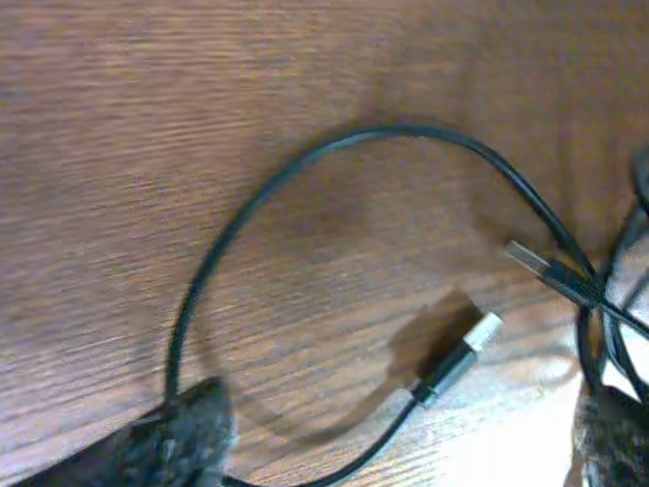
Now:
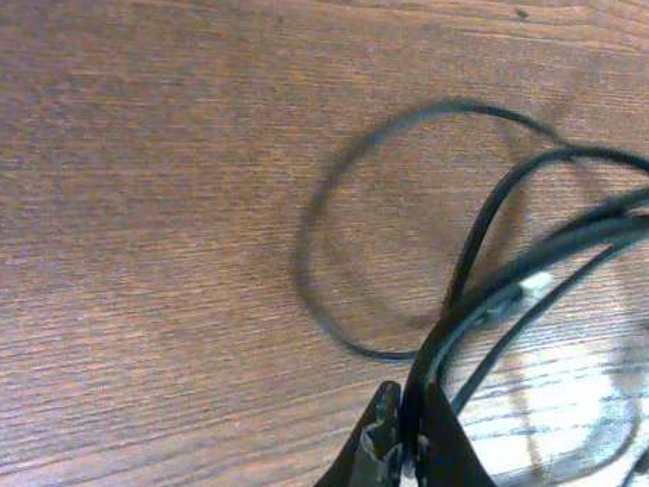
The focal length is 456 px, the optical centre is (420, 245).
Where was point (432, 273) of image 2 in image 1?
[403, 175]
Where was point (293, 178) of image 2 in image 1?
[205, 57]
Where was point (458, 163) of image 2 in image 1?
[424, 31]
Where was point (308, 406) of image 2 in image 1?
[261, 347]
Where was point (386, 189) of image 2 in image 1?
[334, 69]
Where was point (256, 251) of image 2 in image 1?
[167, 157]
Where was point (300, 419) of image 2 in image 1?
[252, 362]
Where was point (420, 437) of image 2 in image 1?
on the gripper
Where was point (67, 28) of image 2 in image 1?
out of view
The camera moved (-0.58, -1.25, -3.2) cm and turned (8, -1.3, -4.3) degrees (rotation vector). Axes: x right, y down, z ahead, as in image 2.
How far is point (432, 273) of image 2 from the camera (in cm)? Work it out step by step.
Same point in image 1: (403, 175)
Lens distortion: small
Corrected for the turn = (403, 175) rotated by (-8, 1.3, 4.3) degrees = (416, 238)
Shift in y = 238 - 273 = -35 px
Pixels from centre = 238 - 245 = -7 px
Depth = (focal length * move down - pixels from centre * move ahead) / shift = (456 * (-1.25) - (-7) * (-3.2)) / (-35) = (-570 - 22.4) / (-35) = -592.4 / (-35) = 16.9 cm
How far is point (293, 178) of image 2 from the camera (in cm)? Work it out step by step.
Same point in image 1: (205, 57)
Lens distortion: small
Corrected for the turn = (205, 57) rotated by (-8, 1.3, 4.3) degrees = (239, 115)
Shift in y = 115 - 178 = -63 px
Pixels from centre = 115 - 245 = -130 px
Depth = (focal length * move down - pixels from centre * move ahead) / shift = (456 * (-1.25) - (-130) * (-3.2)) / (-63) = (-570 - 416) / (-63) = -986 / (-63) = 15.7 cm
